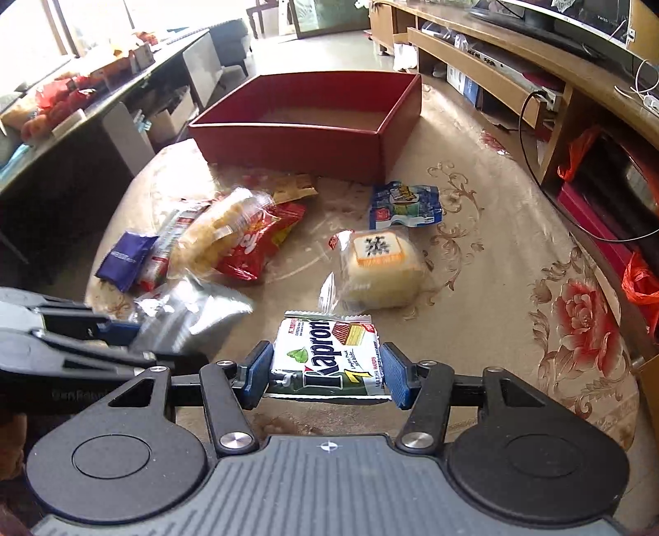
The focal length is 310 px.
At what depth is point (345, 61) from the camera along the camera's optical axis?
144.4cm

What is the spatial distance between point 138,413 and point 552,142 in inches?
25.07

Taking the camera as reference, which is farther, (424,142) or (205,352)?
(424,142)

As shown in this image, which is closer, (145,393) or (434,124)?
(145,393)

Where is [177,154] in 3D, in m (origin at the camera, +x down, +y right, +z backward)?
(-0.216, -0.265, -0.456)

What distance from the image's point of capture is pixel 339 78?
39.4cm

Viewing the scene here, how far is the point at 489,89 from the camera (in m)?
0.479

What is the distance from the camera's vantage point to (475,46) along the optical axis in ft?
1.685

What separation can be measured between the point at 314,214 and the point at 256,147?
0.124 m

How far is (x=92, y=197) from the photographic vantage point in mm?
564

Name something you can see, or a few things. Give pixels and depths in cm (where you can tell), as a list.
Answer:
- red box (313,123)
- wafer pack (327,356): 13.1 cm

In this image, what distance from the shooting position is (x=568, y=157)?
406 millimetres

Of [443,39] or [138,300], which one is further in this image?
[443,39]

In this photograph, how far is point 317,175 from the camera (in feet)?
1.138

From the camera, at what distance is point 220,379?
85 millimetres

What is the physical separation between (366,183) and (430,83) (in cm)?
79.3

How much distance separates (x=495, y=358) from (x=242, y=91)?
0.506 meters

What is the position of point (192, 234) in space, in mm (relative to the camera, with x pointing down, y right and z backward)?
(-42, -131, -270)
